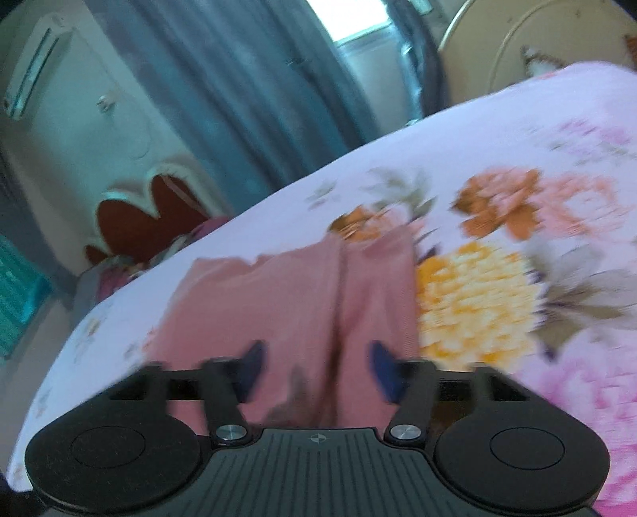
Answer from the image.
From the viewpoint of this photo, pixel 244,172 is 1.328 meters away.
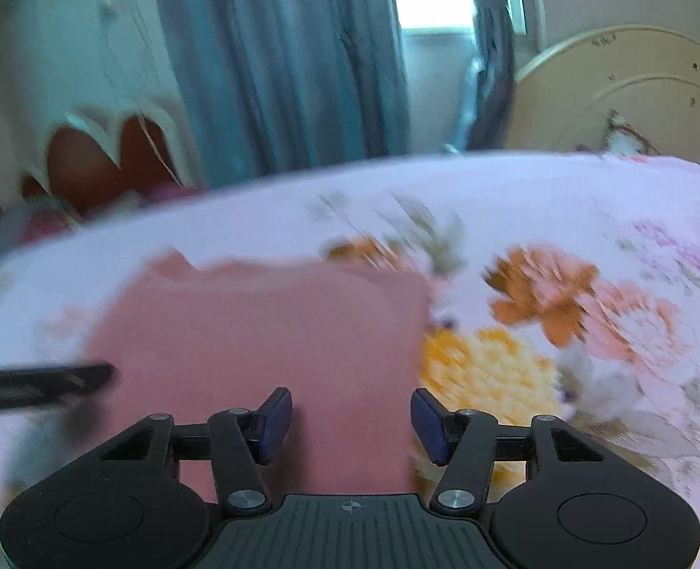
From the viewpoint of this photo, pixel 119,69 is 1.143 meters away.
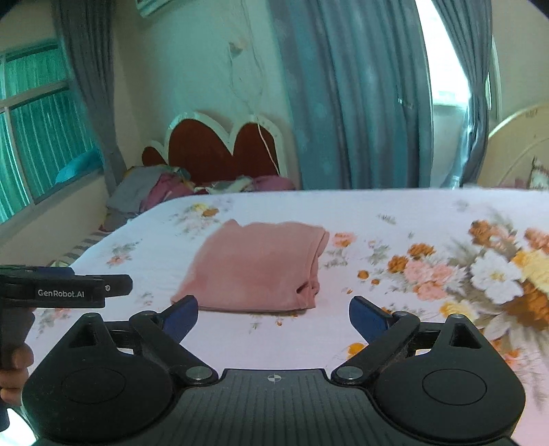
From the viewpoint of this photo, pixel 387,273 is 0.407 meters away.
